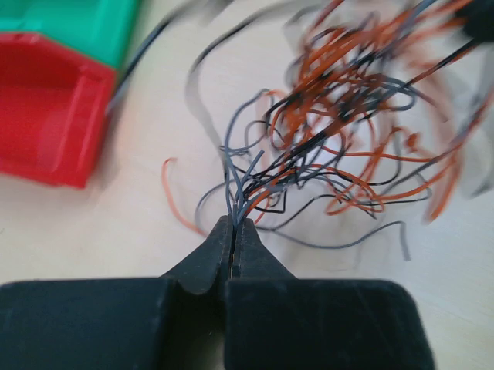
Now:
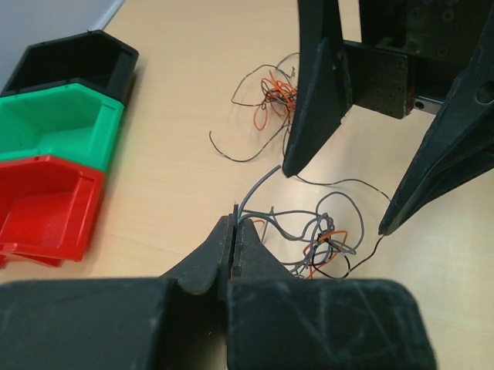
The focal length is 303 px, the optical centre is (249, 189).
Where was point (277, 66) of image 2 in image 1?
out of view
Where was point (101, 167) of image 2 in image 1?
[112, 62]
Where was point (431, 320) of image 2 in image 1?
out of view
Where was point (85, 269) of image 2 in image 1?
[90, 197]
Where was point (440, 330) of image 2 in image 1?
out of view
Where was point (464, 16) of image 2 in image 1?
out of view
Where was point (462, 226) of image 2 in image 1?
out of view
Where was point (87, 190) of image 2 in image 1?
[92, 93]
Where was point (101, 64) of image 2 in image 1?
out of view
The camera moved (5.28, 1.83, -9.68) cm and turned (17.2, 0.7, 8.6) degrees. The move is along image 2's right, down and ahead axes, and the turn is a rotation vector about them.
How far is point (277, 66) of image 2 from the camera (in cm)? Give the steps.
Match in image 1: out of view, so can't triangulate
Estimated depth ≈ 45.9 cm
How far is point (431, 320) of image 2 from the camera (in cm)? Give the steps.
Match in image 1: out of view, so can't triangulate
Estimated depth ≈ 26.7 cm
